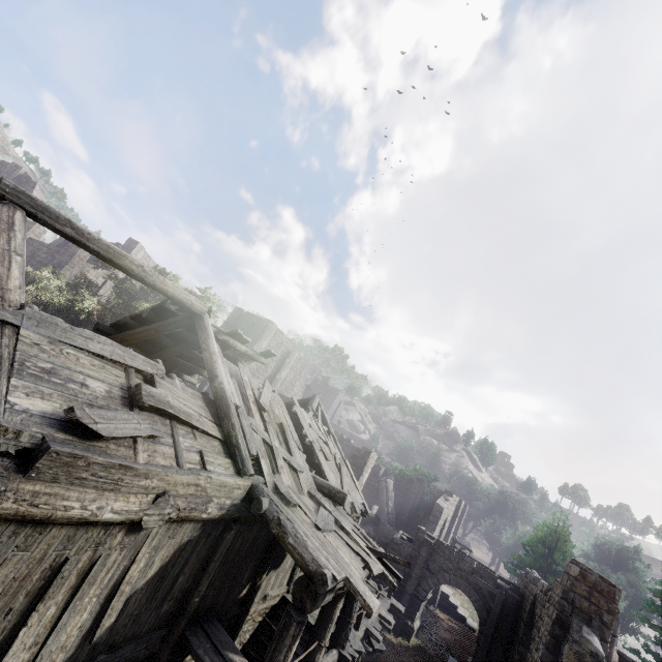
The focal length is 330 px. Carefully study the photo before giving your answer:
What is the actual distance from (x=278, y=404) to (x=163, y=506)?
21.8ft

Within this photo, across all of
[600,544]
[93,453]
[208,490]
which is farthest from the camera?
[600,544]

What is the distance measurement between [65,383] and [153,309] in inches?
245

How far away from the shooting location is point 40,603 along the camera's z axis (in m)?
4.14

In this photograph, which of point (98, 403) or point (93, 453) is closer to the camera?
point (93, 453)

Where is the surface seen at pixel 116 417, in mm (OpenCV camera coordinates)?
(-3224, 1298, 4973)

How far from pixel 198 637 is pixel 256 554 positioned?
1911mm

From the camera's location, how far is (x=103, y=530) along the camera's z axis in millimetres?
4703

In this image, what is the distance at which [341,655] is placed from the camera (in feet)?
29.7

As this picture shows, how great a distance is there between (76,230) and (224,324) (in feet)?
96.3

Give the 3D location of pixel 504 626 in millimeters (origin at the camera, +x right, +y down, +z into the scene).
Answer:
(8440, 14387, 16125)

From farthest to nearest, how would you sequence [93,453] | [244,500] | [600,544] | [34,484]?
[600,544] > [244,500] > [93,453] > [34,484]

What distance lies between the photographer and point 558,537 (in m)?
26.0

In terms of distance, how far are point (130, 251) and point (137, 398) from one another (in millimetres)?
34403

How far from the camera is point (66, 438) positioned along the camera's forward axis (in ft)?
14.0

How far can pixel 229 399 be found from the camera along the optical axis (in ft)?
27.5

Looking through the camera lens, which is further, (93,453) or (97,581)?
(97,581)

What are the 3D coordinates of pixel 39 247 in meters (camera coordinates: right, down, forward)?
(-25.41, -7.27, 28.89)

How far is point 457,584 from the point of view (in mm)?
17672

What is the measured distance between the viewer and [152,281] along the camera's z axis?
858 cm

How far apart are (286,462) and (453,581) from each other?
49.4ft

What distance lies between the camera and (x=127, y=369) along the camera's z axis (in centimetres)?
609

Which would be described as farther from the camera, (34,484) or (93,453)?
(93,453)
